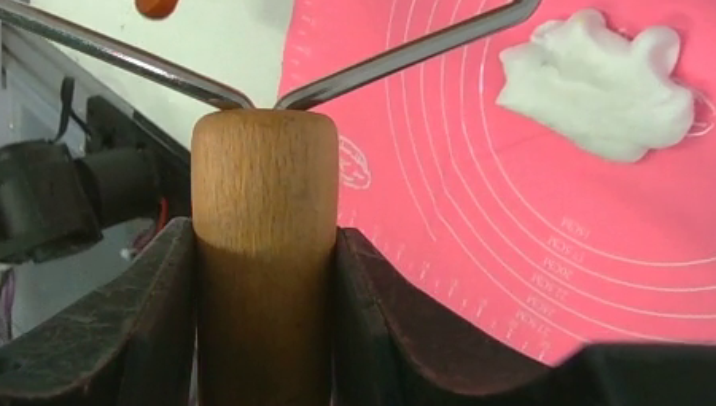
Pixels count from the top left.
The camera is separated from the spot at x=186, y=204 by 55.3 centimetres.
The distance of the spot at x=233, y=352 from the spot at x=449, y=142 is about 26.6 centimetres.
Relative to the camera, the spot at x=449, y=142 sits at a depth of 37.4 centimetres.
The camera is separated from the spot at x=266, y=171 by 12.1 centimetres.
